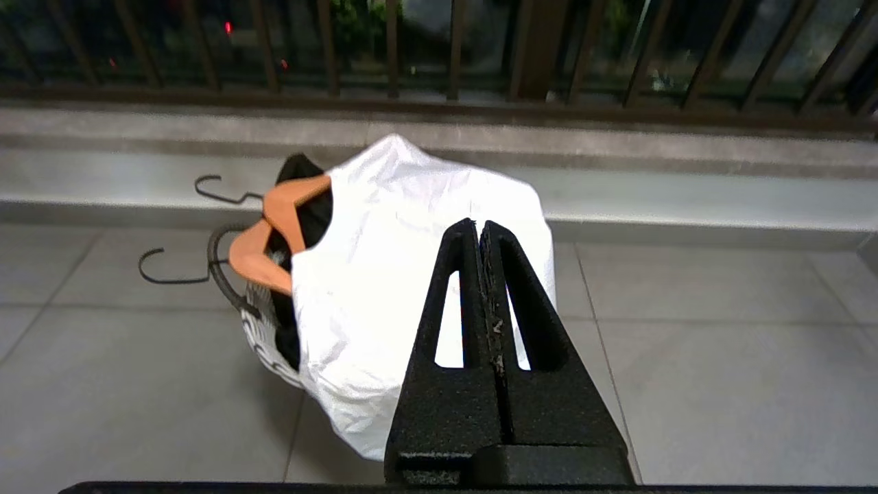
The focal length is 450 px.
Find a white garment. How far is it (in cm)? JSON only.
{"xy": [407, 193], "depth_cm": 65.5}
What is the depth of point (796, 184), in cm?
99.4
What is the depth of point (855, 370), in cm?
89.4
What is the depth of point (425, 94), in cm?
94.7
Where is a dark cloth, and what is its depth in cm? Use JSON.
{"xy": [315, 211], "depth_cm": 65.7}
